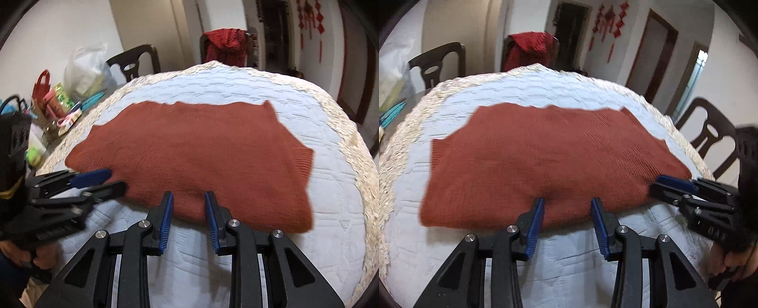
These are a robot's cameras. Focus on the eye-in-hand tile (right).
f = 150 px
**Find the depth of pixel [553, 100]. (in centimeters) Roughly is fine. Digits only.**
29

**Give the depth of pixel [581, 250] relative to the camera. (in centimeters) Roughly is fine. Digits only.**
11

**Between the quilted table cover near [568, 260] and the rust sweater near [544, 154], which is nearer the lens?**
quilted table cover

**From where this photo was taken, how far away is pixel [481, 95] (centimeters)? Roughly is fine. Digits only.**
27

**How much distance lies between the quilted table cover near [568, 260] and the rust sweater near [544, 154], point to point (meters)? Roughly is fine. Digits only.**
0.12

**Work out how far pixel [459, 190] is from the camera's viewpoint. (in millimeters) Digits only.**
110

